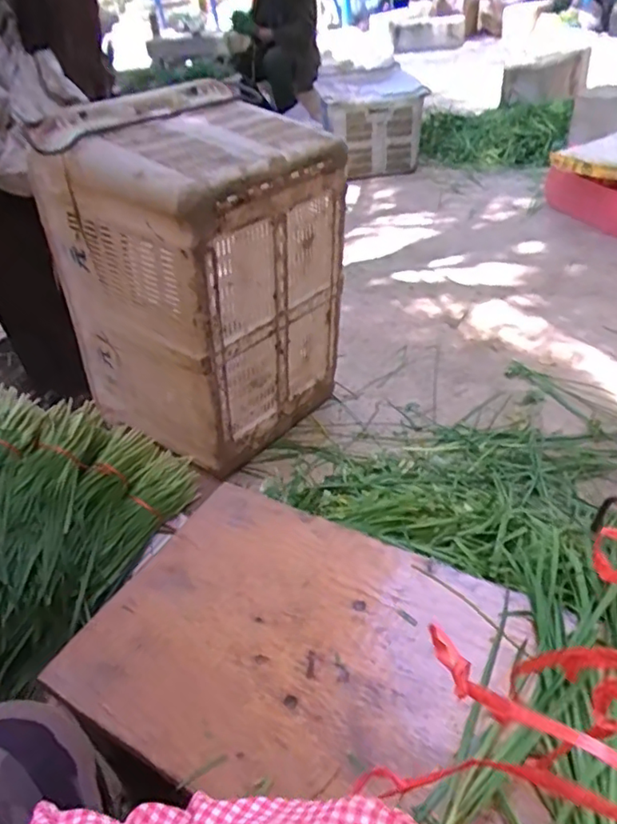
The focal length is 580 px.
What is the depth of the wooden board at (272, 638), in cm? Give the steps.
Opposite edges: (104, 606), (459, 743)
True size: about 37.1 cm
Size in pixels = sqrt((459 - 104)^2 + (743 - 606)^2) = 381 px
Distance = focal length * true size / size in pixels = 580 * 37.1 / 381 = 56.5 cm
